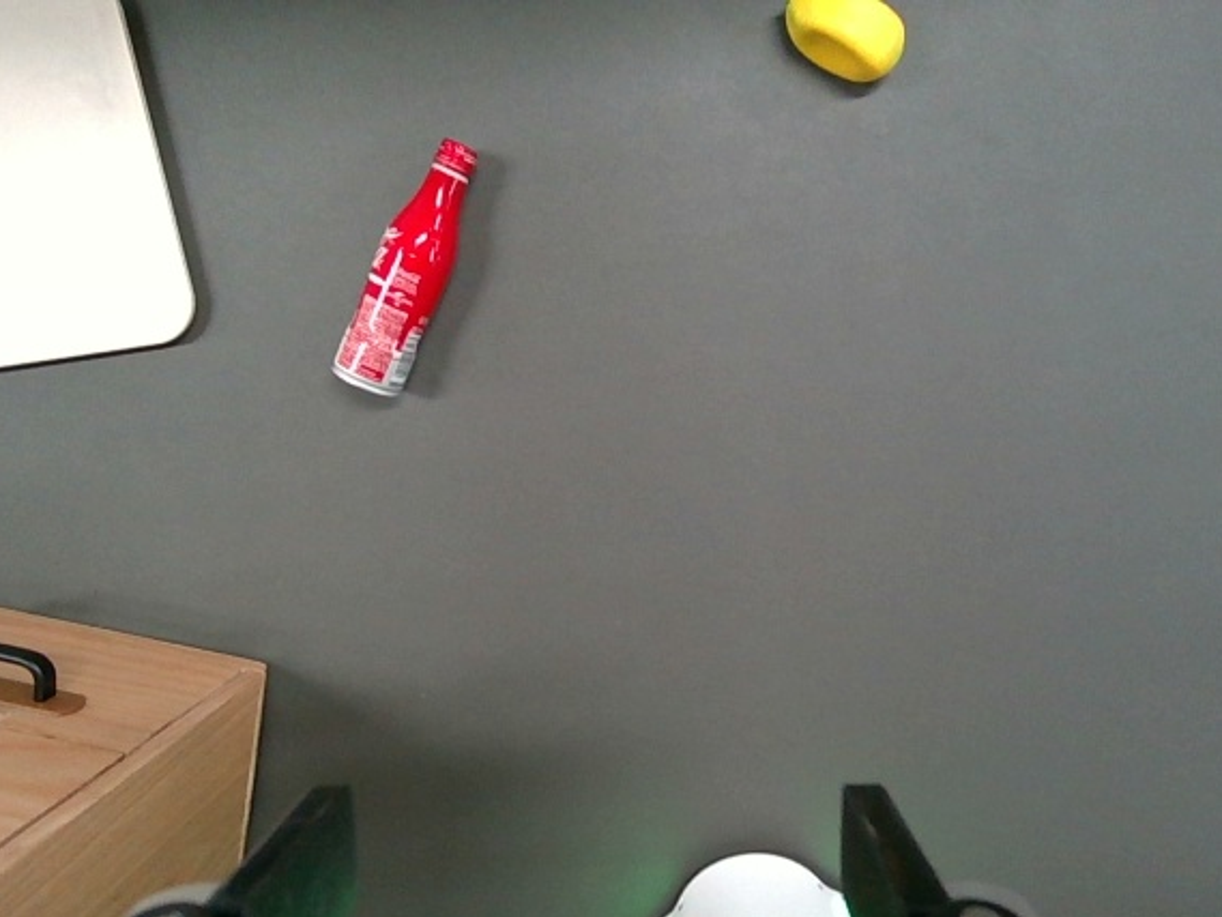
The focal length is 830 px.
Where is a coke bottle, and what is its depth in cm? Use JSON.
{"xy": [400, 267], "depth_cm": 58.9}
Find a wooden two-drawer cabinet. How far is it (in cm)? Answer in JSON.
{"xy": [74, 776], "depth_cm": 50.7}
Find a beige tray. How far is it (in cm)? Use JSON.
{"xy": [41, 194], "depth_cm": 62.4}
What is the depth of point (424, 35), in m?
0.601
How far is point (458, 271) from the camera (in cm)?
63.4
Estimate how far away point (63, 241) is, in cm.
63.0
